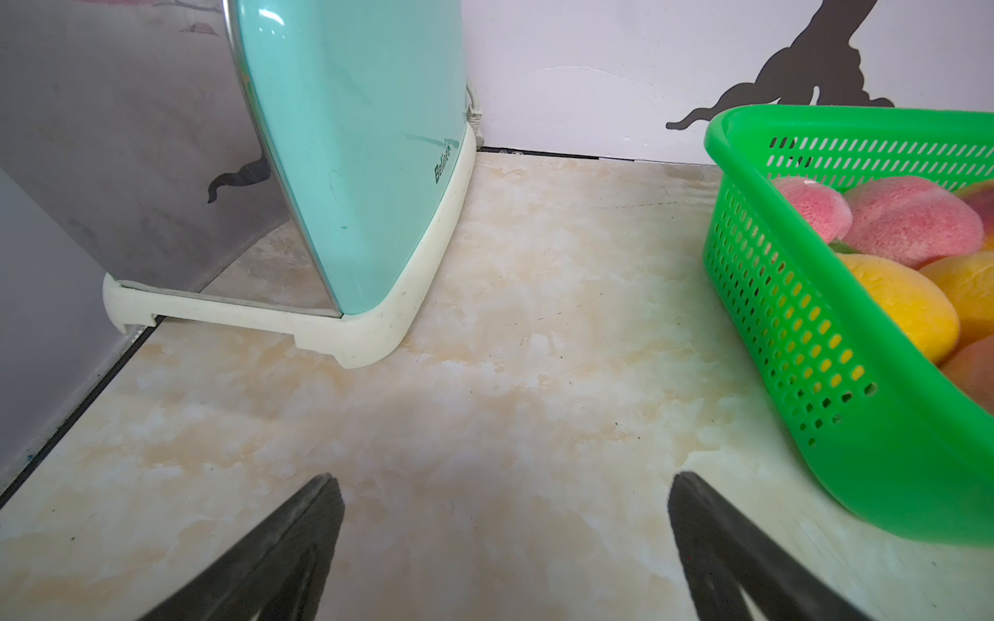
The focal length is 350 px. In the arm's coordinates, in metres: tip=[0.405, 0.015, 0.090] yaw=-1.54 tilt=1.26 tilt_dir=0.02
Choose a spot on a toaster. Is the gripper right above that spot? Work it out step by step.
Toaster: at (350, 162)
Going straight down, the gripper lands at: (493, 559)
Offset right in the image ≈ -0.063 m
Offset up in the image ≈ 0.106 m
Image right, in the arm's axes = (cos(yaw), sin(yaw)) = (cos(-1.54), sin(-1.54)) = (0.031, -1.000)
Image up, in the arm's axes = (-sin(yaw), cos(yaw)) = (1.000, 0.031)
Move = offset right × image right + offset up × image up = -0.063 × (0.031, -1.000) + 0.106 × (1.000, 0.031) = (0.104, 0.066) m
New position = tip + move = (0.405, 0.015) + (0.104, 0.066) = (0.509, 0.081) m
Length of the move = √(0.104² + 0.066²) = 0.123 m
Lined up (within 0.02 m)? 0.123 ≥ 0.02, so no
